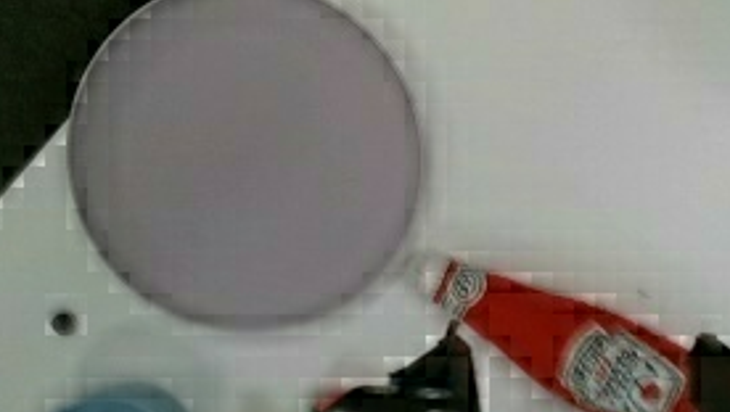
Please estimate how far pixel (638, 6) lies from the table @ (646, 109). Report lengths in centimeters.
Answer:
7.8 cm
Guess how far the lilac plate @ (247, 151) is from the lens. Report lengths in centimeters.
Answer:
60.6 cm
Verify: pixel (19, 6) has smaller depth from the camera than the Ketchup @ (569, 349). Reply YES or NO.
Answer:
NO
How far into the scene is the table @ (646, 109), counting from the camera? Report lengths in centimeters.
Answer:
59.7 cm
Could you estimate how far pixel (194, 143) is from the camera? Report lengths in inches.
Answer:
23.8 in
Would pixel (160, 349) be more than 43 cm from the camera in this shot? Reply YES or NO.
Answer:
YES
